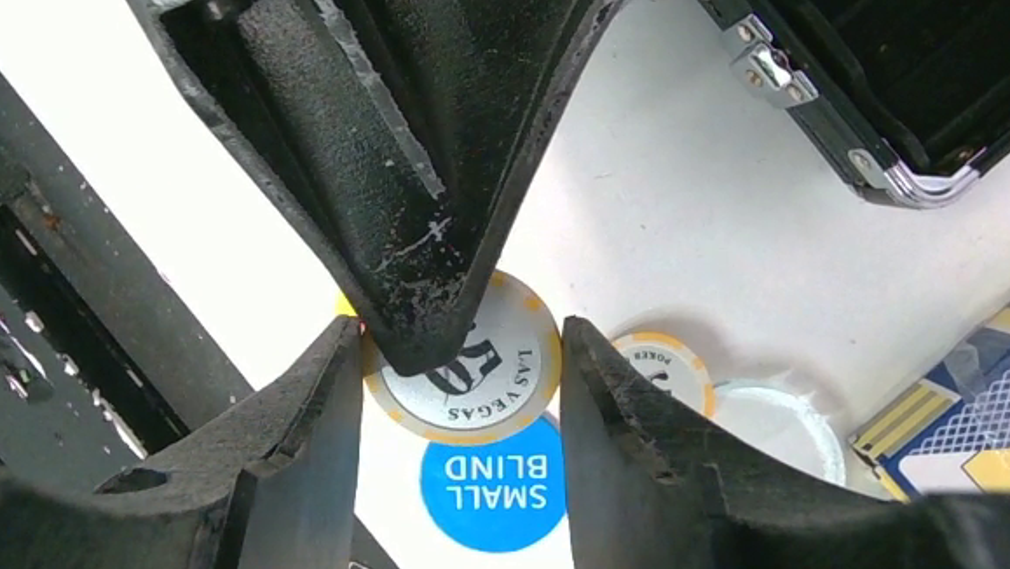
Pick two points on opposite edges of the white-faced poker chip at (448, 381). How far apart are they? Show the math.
Physical span ≈ 3.8 cm
Edge pixels: (386, 413), (558, 327)
Apparent span = √((558 - 386)² + (413 - 327)²) = 192 px
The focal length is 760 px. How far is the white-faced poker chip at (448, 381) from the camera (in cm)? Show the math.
Distance = focal length × physical span / apparent span = 760 × 3.8 / 192 = 15.0 cm
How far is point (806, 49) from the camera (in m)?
0.195
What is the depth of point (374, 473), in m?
0.248
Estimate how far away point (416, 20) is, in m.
0.108
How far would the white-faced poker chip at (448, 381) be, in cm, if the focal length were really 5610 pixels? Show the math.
Distance = focal length × physical span / apparent span = 5610 × 3.8 / 192 = 111.0 cm
